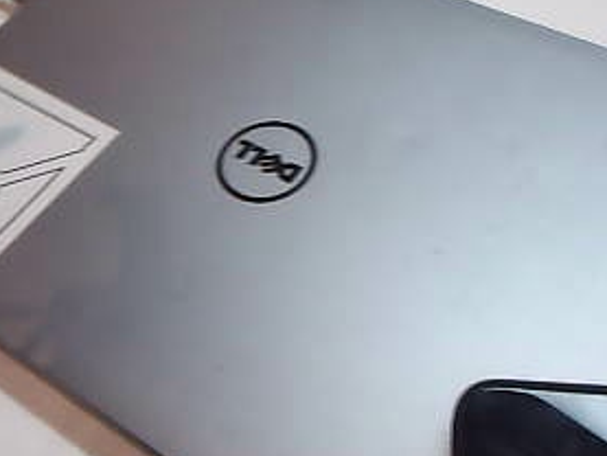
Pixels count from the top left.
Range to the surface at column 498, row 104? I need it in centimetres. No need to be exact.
Approximately 39 centimetres.
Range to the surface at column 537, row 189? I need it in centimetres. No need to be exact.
Approximately 36 centimetres.
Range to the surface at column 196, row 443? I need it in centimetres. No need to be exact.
Approximately 33 centimetres.
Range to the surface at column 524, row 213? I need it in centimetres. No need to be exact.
Approximately 36 centimetres.
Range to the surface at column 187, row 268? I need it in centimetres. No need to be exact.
Approximately 37 centimetres.
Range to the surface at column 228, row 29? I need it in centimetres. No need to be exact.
Approximately 43 centimetres.
